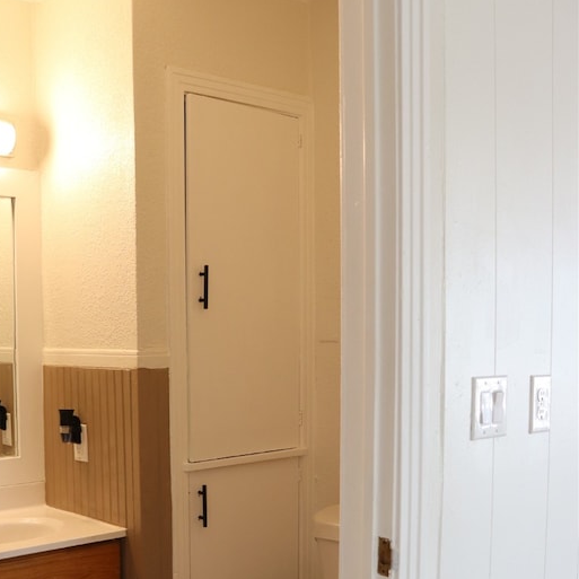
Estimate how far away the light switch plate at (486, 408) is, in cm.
192.5
